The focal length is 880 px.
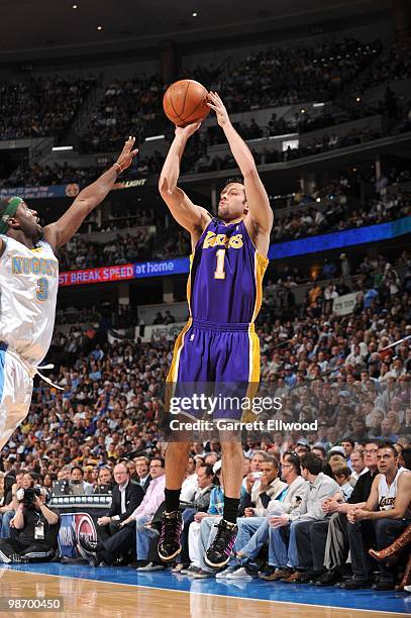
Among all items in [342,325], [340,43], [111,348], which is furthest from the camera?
[340,43]

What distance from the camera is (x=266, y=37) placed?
3638cm

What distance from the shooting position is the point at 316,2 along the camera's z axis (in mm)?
33531

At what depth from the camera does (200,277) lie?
19.8 ft

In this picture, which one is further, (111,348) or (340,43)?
(340,43)

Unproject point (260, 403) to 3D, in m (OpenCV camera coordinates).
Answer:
(0.45, 0.78, 7.21)

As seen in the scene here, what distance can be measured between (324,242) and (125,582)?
17109 millimetres

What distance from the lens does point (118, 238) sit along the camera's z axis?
33.1 m

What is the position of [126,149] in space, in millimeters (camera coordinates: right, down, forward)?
(-604, -1220, 6727)

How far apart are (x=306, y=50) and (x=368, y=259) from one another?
35.8ft

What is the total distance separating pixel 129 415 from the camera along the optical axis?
19.7 meters

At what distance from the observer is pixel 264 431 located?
12945mm

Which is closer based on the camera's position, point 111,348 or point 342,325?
point 342,325

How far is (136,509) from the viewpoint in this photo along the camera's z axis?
12.4 meters

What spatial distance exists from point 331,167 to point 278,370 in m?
14.1

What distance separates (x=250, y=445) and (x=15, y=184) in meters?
24.0

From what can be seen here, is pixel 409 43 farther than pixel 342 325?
Yes

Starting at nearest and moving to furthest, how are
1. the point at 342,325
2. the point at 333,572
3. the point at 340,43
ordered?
the point at 333,572, the point at 342,325, the point at 340,43

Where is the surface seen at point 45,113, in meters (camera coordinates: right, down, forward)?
(-6.91, -8.46, 37.97)

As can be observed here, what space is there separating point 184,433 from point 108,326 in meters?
25.5

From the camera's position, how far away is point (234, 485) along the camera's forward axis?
5.73 meters

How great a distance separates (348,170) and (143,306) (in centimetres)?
909

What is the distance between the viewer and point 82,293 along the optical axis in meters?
35.2
